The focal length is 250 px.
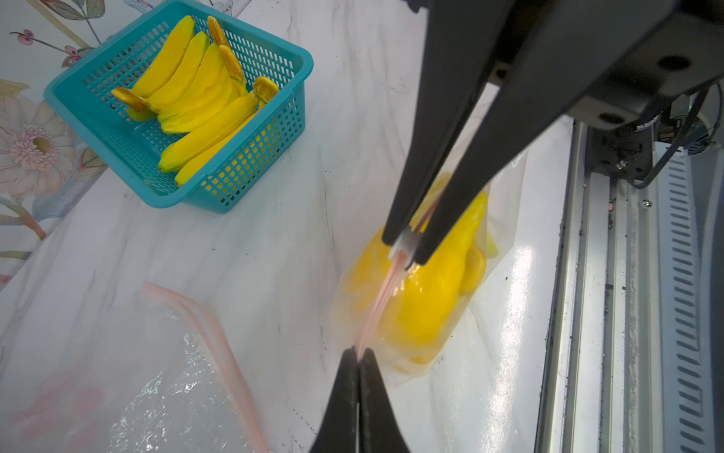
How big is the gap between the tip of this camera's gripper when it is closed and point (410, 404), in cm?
21.5

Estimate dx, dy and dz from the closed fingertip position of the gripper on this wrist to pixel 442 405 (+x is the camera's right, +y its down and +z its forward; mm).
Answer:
(86, 125, 163)

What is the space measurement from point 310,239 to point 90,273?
1.058 ft

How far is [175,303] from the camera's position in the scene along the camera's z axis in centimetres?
33.0

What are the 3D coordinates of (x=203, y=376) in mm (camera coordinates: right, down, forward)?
(-179, 168, 292)

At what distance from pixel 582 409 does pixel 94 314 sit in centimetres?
57.7

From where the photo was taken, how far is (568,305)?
0.28m

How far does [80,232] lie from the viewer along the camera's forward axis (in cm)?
39.4

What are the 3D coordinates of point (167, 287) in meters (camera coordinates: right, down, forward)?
(-0.257, 0.084, 0.341)

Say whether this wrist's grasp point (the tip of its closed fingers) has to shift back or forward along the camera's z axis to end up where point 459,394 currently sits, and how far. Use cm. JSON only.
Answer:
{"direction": "forward", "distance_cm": 16.5}

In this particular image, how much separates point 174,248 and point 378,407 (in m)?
0.40

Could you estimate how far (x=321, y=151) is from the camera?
40.4 centimetres

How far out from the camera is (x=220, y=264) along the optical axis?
34.5 cm

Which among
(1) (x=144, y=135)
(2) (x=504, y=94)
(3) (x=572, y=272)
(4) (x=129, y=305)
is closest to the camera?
(2) (x=504, y=94)

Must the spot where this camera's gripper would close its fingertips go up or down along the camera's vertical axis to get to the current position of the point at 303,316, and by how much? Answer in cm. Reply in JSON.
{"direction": "down", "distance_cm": 5.8}

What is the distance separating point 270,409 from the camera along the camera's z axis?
10.75 inches

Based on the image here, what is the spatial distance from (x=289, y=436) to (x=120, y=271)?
0.32 m

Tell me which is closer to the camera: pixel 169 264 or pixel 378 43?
pixel 169 264

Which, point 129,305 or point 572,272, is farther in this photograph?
point 129,305

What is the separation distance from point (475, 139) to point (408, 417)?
280mm

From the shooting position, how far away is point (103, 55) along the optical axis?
404 mm

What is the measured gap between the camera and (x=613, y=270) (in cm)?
29.0

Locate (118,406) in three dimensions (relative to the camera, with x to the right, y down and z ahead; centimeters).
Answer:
(-27.3, 19.8, 28.9)

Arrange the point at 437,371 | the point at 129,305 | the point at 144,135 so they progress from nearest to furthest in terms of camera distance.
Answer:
the point at 437,371
the point at 129,305
the point at 144,135

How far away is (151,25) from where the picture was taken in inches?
17.01

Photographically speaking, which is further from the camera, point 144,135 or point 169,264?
point 144,135

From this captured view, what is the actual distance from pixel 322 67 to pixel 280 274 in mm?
374
